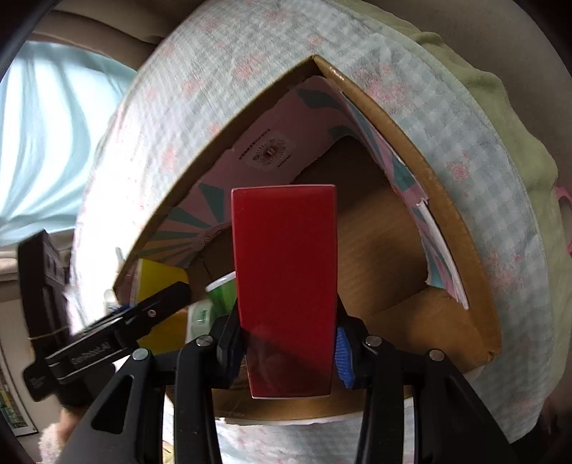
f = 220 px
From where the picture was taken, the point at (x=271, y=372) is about 8.9 cm away.
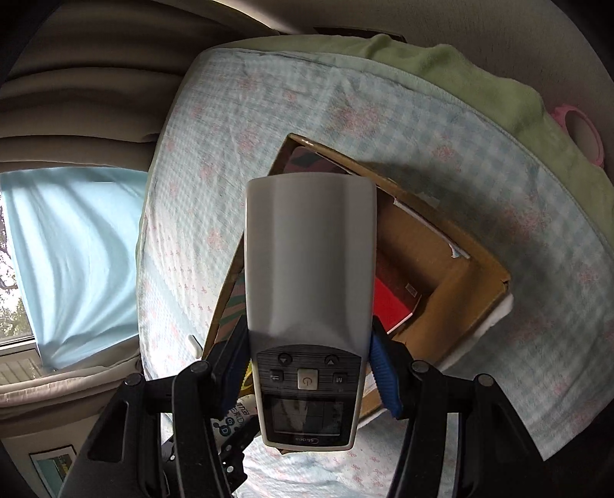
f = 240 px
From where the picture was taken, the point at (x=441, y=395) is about 5.7 cm away.
